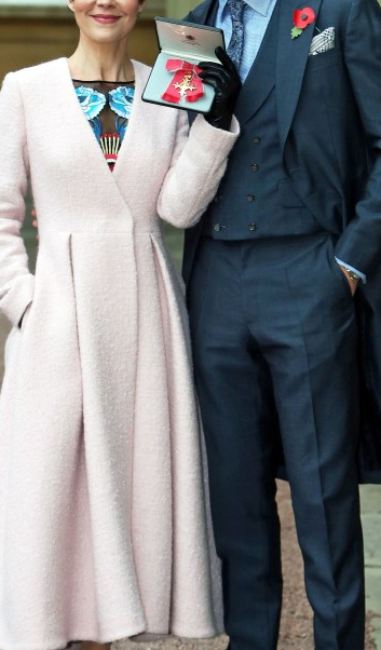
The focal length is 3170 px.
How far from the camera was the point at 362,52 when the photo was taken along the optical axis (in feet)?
21.6

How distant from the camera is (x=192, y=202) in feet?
21.9

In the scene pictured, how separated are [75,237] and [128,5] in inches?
20.1

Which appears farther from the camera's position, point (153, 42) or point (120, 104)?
point (153, 42)

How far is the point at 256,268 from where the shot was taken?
22.0 feet

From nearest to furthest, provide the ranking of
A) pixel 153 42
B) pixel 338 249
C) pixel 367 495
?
pixel 338 249 < pixel 367 495 < pixel 153 42

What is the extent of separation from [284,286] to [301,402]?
26cm

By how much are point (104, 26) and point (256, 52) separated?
0.34m

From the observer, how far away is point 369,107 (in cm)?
659

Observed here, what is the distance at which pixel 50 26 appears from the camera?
21.8 m

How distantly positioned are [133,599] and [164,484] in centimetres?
32

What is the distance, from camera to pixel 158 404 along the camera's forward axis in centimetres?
686

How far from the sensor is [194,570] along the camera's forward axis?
6972mm

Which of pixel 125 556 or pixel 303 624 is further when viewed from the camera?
pixel 303 624

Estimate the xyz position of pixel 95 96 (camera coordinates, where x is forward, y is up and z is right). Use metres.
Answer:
(6.82, 0.49, -0.20)

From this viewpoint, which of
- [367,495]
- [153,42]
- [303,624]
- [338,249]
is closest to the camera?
[338,249]

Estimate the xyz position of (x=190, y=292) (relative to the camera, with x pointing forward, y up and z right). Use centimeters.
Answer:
(699, 7, 0)

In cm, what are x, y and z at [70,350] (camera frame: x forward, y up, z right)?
(676, -5, -26)

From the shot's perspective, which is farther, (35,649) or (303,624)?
(303,624)

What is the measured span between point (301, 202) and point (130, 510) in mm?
777

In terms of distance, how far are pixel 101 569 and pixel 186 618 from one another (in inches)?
14.6

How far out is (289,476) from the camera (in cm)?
692

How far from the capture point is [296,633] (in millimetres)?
8529
